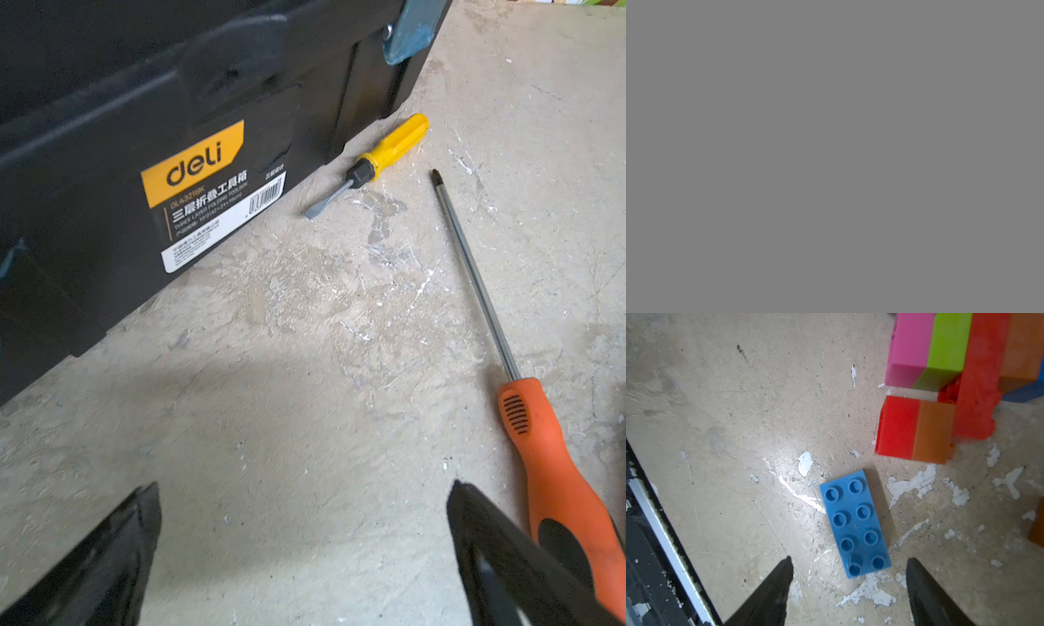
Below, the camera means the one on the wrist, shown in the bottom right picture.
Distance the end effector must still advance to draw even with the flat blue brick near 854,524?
0.026 m
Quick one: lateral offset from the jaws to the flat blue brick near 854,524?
0.004 m right
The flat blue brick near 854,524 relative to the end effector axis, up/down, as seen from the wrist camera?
0.005 m up
